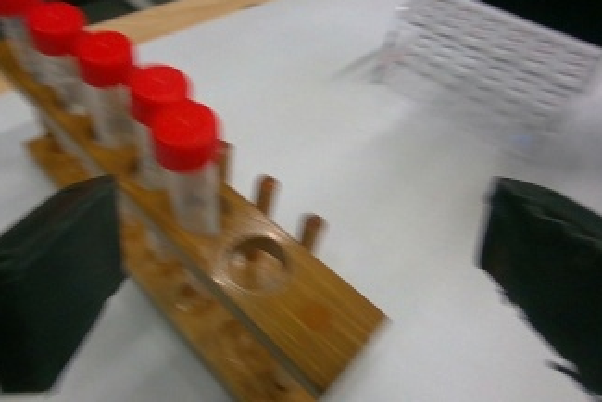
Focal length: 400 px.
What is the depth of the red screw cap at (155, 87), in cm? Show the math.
Real size ≈ 2.1 cm
Opposite edges: (130, 105), (181, 70)
Size in the image = √((181 - 130)² + (105 - 70)²) = 62 px
Distance = focal length × real size / size in the image = 400 × 2.1 / 62 = 13.5 cm
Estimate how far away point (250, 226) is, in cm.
15.2
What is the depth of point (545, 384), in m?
0.21
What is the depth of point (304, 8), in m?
0.49
